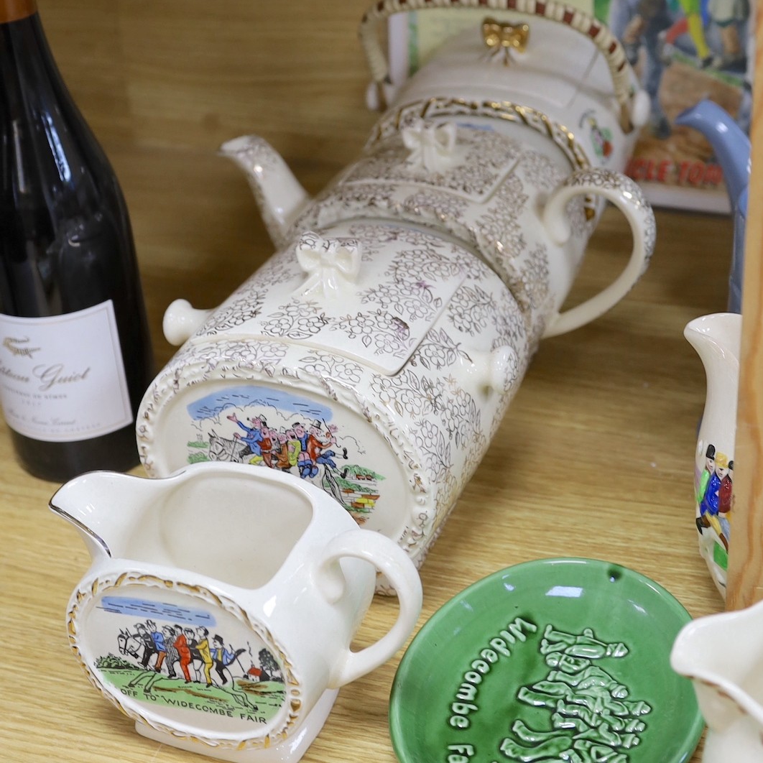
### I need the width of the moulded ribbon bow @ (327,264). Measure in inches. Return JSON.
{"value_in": 1.3}

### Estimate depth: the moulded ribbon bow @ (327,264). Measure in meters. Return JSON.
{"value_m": 0.878}

